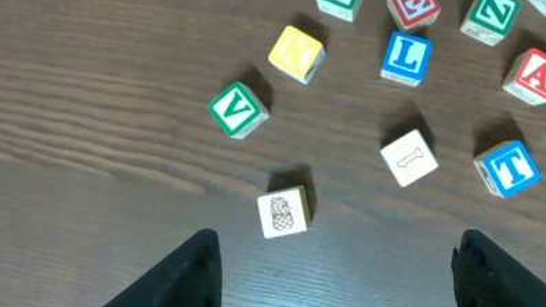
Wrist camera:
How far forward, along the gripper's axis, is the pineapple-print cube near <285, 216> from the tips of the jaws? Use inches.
Still 6.8 inches.

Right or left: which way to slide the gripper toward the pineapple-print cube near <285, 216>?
Looks like left.

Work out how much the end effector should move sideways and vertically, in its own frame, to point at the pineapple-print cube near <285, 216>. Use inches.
Shift 1.3 inches left and 5.5 inches down.

